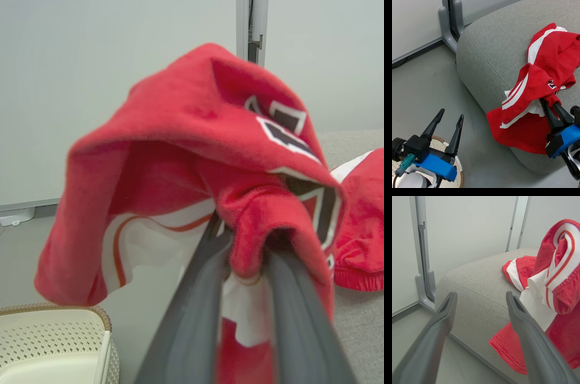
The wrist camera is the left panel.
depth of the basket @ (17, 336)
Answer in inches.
21.1 in
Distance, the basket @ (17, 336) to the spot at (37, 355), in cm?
6.3 cm
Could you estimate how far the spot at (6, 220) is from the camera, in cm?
94.0 cm
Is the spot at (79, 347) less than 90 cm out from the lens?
yes
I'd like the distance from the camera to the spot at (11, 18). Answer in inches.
24.1 in
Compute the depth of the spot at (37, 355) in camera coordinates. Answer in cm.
56.2 cm
